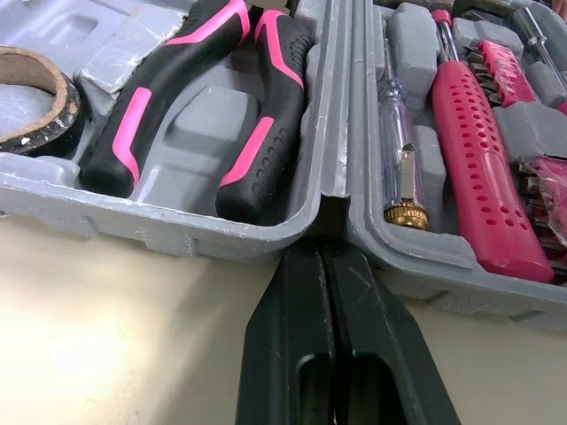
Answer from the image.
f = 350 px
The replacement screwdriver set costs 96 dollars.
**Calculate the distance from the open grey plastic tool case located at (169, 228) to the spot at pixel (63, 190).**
24 mm

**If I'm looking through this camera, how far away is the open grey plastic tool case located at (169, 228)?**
78 mm

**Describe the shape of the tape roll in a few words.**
Round, like a ring.

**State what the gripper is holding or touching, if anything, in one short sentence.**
The gripper's closed black fingers are at the front edge of the grey case, near its hinge, and don't appear to be holding anything.

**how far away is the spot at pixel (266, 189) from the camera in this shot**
88 mm

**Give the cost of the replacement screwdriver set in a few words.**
96 dollars.

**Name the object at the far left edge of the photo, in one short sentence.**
It is a roll of black tape.

